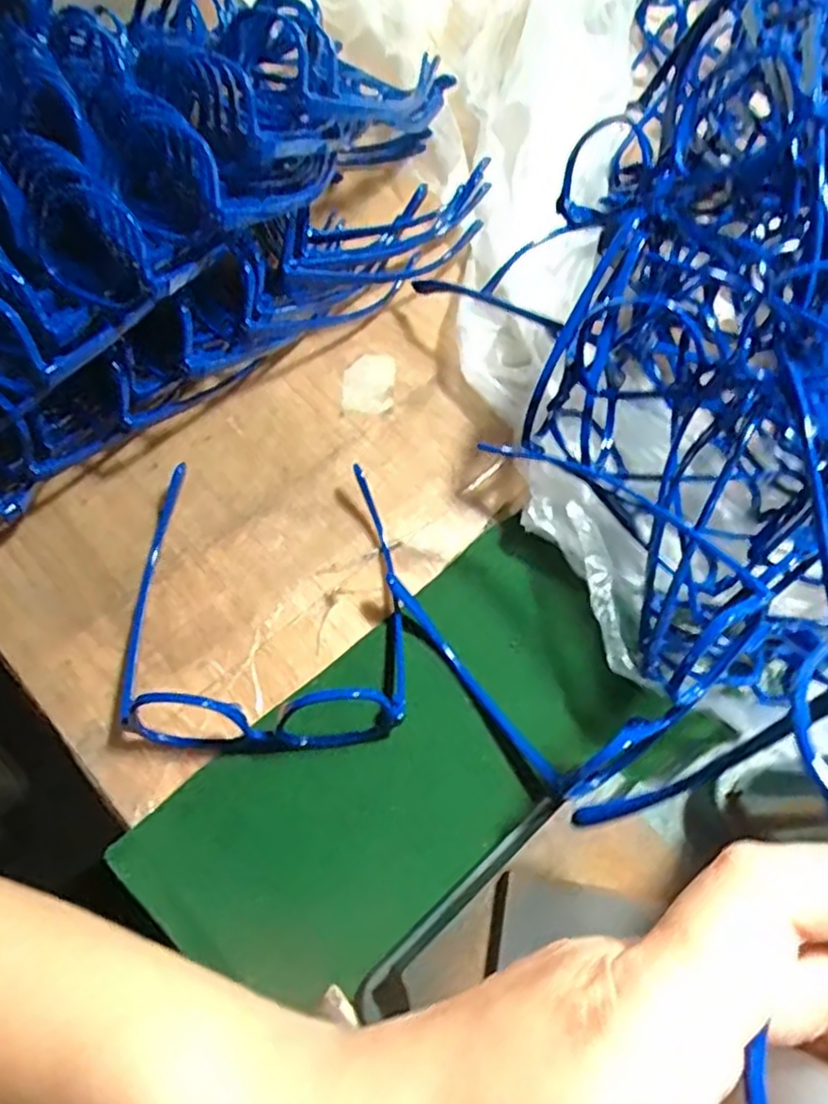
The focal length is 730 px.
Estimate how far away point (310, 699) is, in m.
0.320
